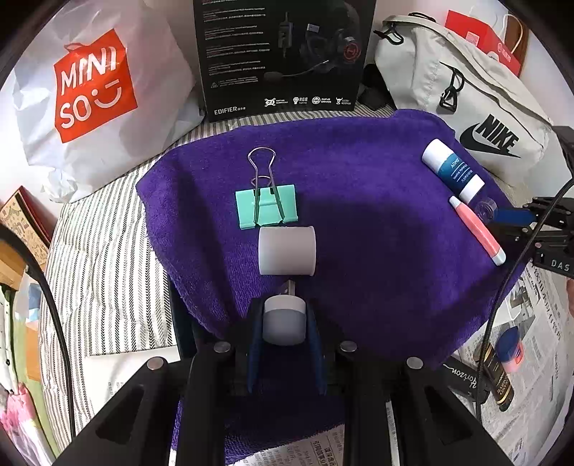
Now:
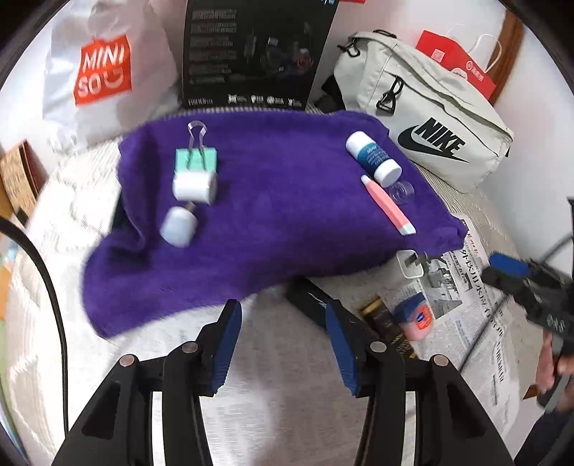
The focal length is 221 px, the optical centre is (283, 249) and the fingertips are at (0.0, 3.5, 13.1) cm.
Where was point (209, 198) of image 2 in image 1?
[314, 270]
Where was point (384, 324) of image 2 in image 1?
[493, 369]
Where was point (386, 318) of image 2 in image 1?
[495, 362]
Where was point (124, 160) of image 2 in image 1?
[155, 217]
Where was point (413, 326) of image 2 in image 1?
[513, 362]
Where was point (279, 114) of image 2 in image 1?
[339, 122]
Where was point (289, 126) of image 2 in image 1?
[356, 137]
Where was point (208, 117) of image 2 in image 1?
[255, 132]
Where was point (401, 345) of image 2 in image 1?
[503, 381]
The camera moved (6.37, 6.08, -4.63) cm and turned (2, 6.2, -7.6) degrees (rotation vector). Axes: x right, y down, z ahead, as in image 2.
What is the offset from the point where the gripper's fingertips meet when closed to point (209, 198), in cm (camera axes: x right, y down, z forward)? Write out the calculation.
In image 1: (314, 270)
Lens distortion: small
Without the rotation = (314, 270) rotated by (-2, -6.2, 7.6) degrees = (286, 280)
Shift in y = 280 - 198 = 82 px
Pixels from centre = 280 - 249 = 31 px
Depth = (focal length * move down - pixels from centre * move ahead) / shift = (221 * 6.08 - 31 * (-4.63)) / 82 = (1343.68 - (-143.53)) / 82 = 1487.21 / 82 = 18.1 cm
Right of the camera ≈ -6.4 cm
Down from the camera ≈ -4.4 cm
Offset = (right, down, depth) - fingertips = (-6.4, -4.4, 18.1) - (0.0, 3.5, 13.1) = (-6.4, -7.9, 5.0) cm
Would the fingertips close on that exact spot? no
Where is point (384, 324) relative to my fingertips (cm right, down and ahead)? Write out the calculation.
In image 1: (493, 369)
Lens distortion: too large to triangulate
Estimated depth ≈ 15.1 cm
Right of the camera ≈ 7.8 cm
Down from the camera ≈ 5.9 cm
Offset = (right, down, depth) - fingertips = (7.8, 5.9, 15.1) - (0.0, 3.5, 13.1) = (7.8, 2.4, 2.0) cm
Would the fingertips close on that exact spot? no
